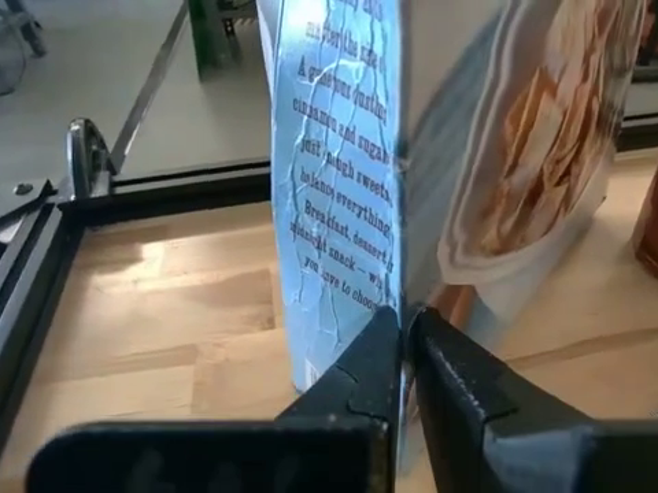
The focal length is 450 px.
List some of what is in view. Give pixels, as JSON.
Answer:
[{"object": "cereal box", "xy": [390, 178]}]

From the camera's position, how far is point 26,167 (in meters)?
2.190

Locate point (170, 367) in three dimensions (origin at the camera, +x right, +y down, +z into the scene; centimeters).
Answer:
(-6.6, 5.1, 19.2)

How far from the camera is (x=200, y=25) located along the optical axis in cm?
269.1

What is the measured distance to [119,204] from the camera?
263mm

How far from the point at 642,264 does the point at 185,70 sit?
304.8 centimetres

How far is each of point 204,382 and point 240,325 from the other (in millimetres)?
30

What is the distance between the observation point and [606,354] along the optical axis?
0.586ft

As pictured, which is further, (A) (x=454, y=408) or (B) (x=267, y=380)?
(B) (x=267, y=380)

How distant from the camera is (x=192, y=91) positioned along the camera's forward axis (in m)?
2.628

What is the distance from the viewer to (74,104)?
8.655ft

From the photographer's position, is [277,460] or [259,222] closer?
[277,460]

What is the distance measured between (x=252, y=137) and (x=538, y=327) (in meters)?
2.112

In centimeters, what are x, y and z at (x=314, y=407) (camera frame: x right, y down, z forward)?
(-0.2, 2.2, 6.2)

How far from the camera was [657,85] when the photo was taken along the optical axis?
2.132 m

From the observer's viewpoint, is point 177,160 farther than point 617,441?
Yes

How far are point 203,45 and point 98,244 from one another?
9.377ft

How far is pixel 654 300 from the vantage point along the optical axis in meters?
0.197
